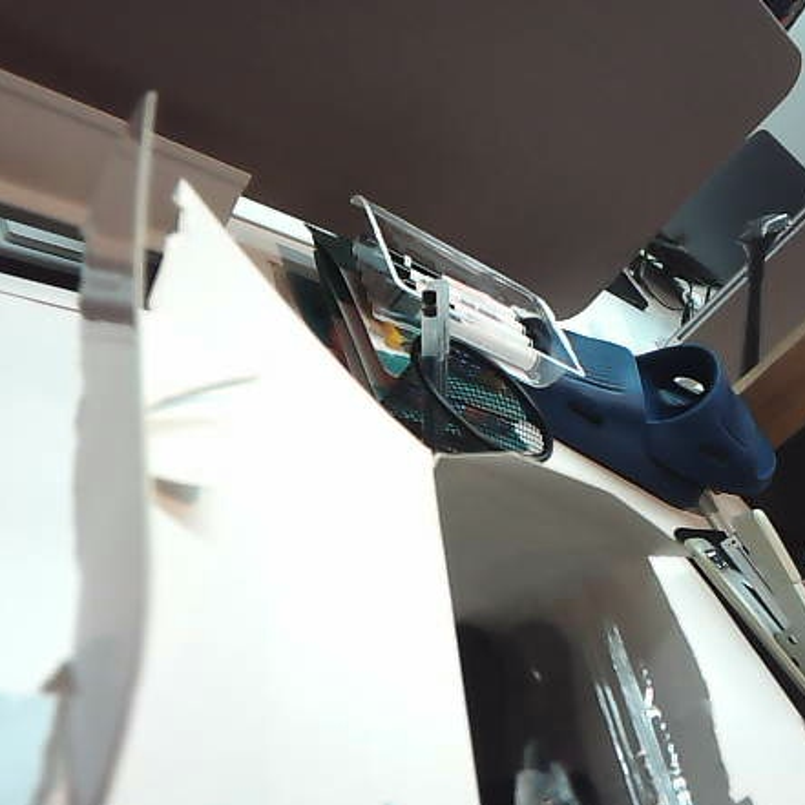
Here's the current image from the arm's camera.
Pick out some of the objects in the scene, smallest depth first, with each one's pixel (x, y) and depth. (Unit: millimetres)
black mesh basket: [482, 407]; 547 mm
clear acrylic holder: [499, 316]; 598 mm

